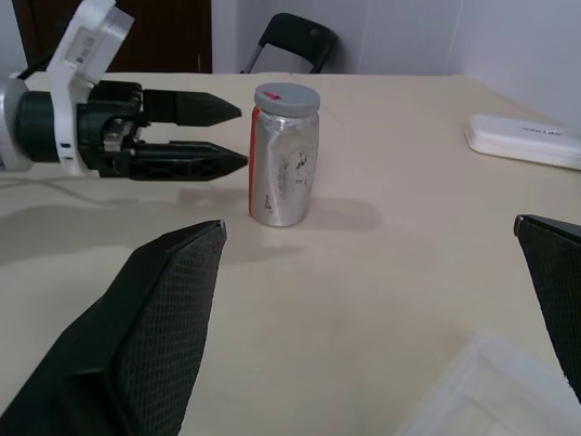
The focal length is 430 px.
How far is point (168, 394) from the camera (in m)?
0.068
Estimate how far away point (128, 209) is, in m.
0.342
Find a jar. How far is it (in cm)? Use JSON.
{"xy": [284, 164], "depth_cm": 31.2}
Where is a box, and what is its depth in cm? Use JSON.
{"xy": [487, 400], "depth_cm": 23.3}
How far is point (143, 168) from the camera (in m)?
0.273
